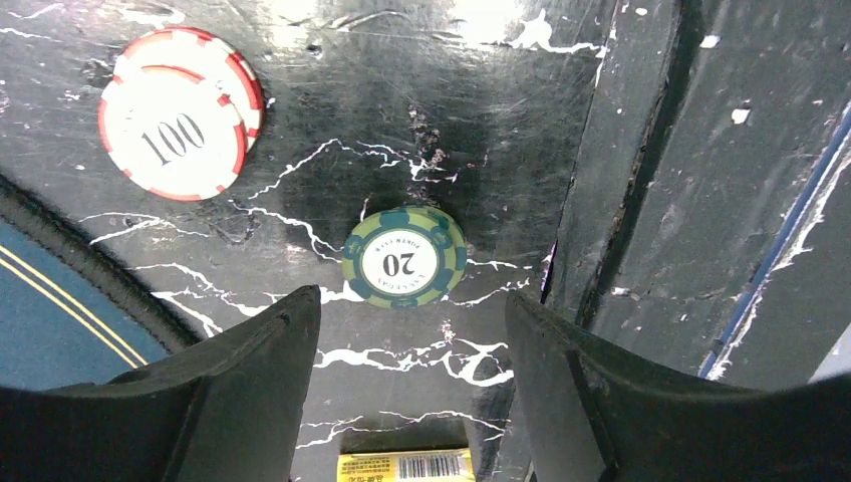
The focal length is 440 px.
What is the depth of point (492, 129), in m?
0.14
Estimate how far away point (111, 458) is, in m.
0.05
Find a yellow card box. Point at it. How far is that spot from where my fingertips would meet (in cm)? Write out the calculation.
Where the fingertips would meet: at (410, 296), depth ≈ 14.9 cm
Yellow card box: at (442, 464), depth ≈ 21.2 cm
Forward = object depth − fingertip depth = 21.2 − 14.9 = 6.3 cm
Right of the fingertips ≈ 1.4 cm
Down from the fingertips ≈ 9.0 cm
Total distance = √(forward² + right² + down²) = √(6.3² + 1.4² + 9.0²) = 11.1 cm
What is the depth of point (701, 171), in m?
0.16
